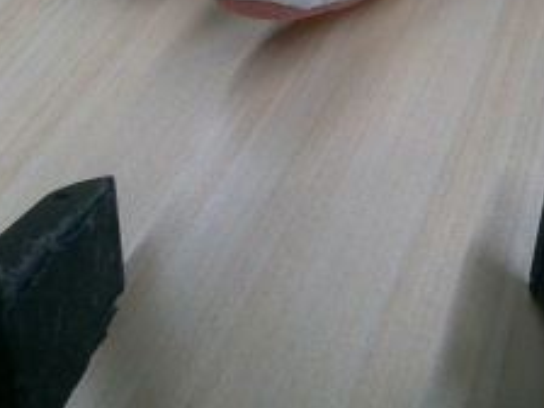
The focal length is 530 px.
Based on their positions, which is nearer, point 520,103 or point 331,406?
point 331,406

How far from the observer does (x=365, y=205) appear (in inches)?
4.36

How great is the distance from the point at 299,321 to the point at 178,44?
0.243 feet

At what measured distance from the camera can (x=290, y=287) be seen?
0.104 meters

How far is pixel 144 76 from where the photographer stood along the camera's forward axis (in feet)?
0.412

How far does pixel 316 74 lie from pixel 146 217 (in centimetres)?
5.2

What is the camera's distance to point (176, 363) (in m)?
0.098

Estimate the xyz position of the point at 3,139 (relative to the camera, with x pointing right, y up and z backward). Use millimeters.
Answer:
(-60, 15, -118)

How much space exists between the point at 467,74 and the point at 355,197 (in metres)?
0.044

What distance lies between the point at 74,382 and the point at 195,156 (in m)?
0.055

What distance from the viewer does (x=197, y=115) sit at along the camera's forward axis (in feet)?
0.396

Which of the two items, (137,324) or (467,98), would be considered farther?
(467,98)

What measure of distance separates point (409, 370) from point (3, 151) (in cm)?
9.6

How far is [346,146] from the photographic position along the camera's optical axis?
4.60 inches

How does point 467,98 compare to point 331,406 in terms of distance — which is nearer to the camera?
point 331,406

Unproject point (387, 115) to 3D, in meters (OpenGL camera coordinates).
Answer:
(0.027, 0.021, -0.120)

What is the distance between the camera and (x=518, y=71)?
0.412ft

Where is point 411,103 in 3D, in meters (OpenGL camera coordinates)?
(0.033, 0.024, -0.122)

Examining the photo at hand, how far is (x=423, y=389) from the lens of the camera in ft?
0.314

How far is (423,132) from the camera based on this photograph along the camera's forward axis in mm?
118

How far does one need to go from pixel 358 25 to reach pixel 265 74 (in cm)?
2.8
